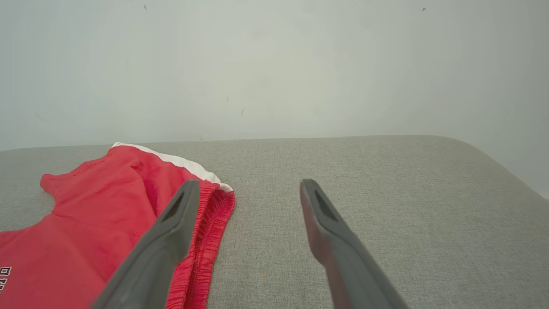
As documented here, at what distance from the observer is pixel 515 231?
0.861ft

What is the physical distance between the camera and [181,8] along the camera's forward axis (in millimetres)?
502

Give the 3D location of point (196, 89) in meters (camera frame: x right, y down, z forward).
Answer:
(-0.183, -0.153, 0.583)

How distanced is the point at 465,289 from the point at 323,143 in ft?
0.896

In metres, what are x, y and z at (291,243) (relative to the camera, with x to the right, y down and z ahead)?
(0.016, 0.086, 0.245)

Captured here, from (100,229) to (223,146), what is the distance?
0.762ft

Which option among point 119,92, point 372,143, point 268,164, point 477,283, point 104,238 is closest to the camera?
point 477,283

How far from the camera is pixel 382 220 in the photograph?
27.2cm

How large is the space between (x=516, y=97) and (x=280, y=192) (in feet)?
2.023

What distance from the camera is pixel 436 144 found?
1.445 ft

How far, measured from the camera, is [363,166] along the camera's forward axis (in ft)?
1.192

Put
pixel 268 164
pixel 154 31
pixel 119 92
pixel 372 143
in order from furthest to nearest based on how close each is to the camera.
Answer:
1. pixel 119 92
2. pixel 154 31
3. pixel 372 143
4. pixel 268 164

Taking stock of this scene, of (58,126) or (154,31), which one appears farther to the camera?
(58,126)

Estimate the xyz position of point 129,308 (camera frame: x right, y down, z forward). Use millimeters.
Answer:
(-33, 36, 55)

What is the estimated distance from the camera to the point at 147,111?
0.611 meters

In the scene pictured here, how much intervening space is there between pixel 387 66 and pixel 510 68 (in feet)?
0.851

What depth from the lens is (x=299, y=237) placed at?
0.826 ft

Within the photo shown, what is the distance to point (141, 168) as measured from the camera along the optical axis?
342mm

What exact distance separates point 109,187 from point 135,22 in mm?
398

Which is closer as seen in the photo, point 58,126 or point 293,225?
point 293,225

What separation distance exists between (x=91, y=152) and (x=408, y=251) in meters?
0.505

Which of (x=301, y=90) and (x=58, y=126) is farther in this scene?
(x=58, y=126)

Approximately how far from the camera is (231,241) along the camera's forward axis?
24.8cm
